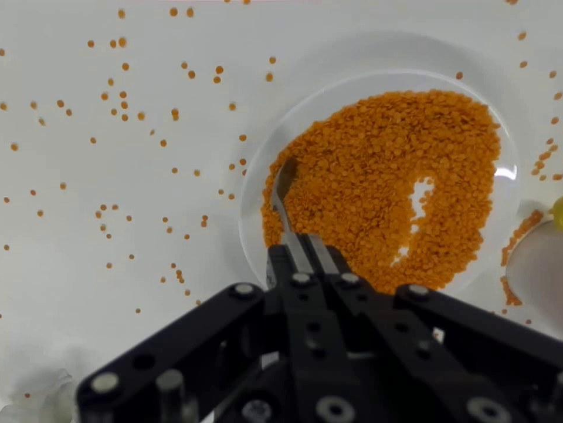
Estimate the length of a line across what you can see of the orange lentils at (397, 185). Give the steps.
Real size: about 15.3 cm
Edges: (280, 152), (490, 212)
Size in the image = sqrt((490 - 280)^2 + (212 - 152)^2) = 218 px
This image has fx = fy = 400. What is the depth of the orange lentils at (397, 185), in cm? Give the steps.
Depth = focal length * real size / size in the image = 400 * 15.3 / 218 = 28.1 cm
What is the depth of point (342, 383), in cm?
7.7
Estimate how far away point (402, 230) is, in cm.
28.9
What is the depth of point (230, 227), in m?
0.30
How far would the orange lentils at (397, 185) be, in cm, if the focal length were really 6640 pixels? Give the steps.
Depth = focal length * real size / size in the image = 6640 * 15.3 / 218 = 466.0 cm
